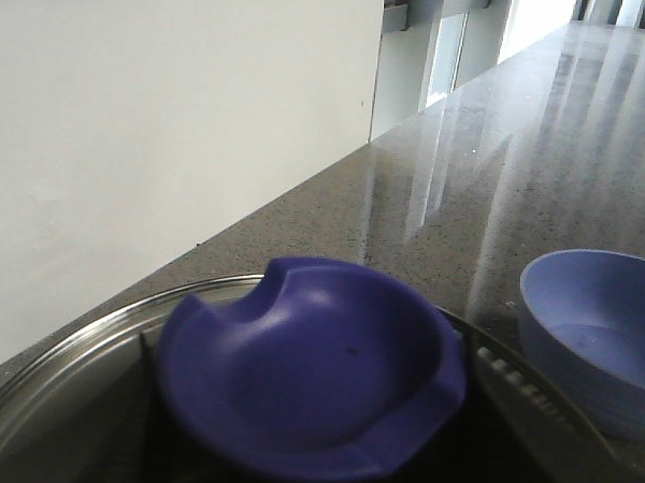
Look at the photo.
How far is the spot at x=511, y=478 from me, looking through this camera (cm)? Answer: 8.5 cm.
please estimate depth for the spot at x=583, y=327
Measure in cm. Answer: 40.3 cm.
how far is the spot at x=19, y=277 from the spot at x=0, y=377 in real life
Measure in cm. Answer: 6.4 cm.
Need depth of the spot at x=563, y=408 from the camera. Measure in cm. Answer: 15.6 cm.
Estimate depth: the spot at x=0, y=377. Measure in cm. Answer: 33.9 cm.
